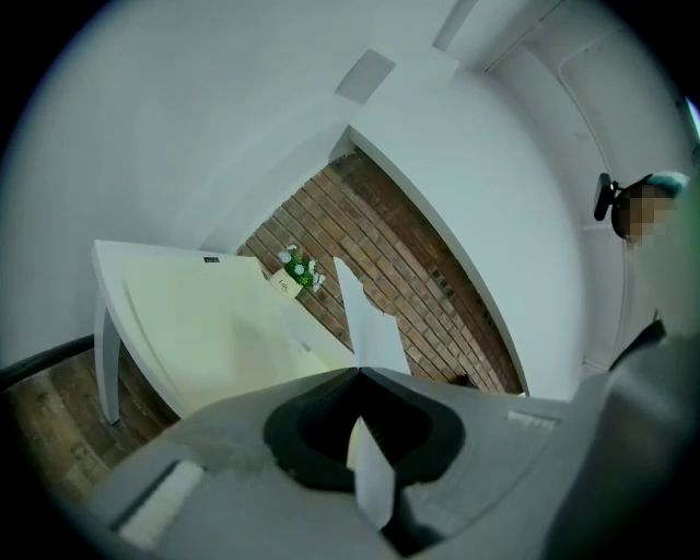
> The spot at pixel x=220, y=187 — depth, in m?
0.392m
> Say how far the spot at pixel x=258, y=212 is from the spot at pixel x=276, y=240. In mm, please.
137mm
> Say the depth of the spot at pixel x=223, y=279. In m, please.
0.244m
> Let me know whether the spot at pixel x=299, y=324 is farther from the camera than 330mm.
Yep
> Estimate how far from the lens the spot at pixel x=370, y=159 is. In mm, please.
674mm
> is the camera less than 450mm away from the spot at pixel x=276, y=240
Nope
